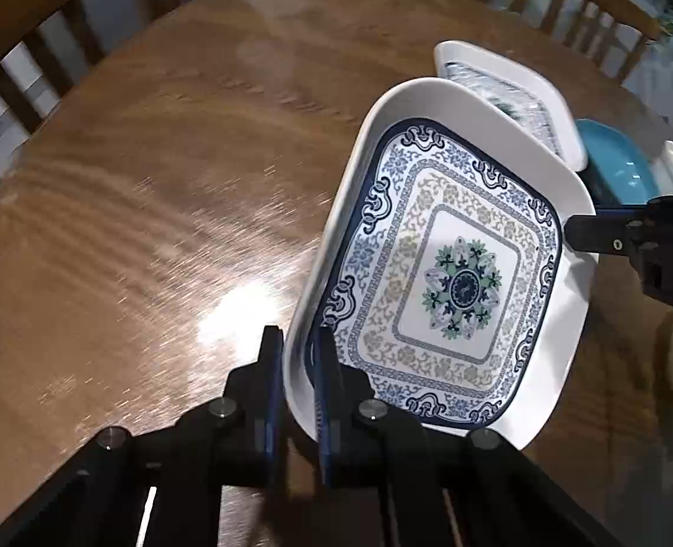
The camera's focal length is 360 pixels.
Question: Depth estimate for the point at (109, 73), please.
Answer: 9.3 in.

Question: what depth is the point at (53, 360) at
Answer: 5.7 in.

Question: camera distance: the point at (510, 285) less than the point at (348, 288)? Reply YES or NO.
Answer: NO.

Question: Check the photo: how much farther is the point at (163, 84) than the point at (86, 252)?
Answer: 2.5 in.

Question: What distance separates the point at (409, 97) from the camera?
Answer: 5.1 in.

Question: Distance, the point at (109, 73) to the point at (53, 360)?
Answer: 9.7 in.

